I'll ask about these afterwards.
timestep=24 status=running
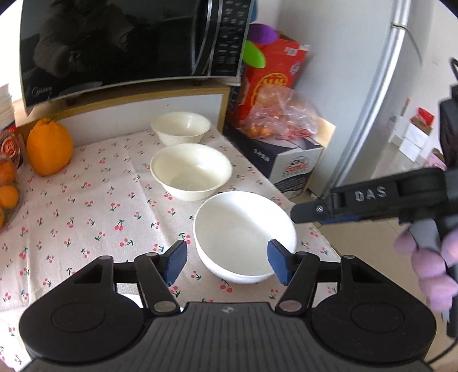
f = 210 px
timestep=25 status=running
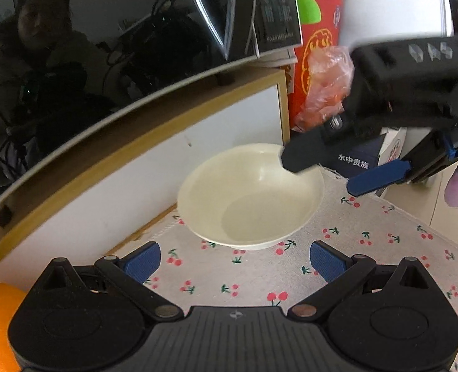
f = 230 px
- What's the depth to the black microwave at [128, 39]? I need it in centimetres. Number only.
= 13.7
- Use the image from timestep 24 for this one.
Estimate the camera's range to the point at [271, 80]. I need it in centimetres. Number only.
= 62.3
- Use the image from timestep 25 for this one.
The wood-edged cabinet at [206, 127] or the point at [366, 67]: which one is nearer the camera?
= point at [366, 67]
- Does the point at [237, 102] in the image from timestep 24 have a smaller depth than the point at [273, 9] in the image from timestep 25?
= No
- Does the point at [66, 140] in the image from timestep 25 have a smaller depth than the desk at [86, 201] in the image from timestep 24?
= Yes
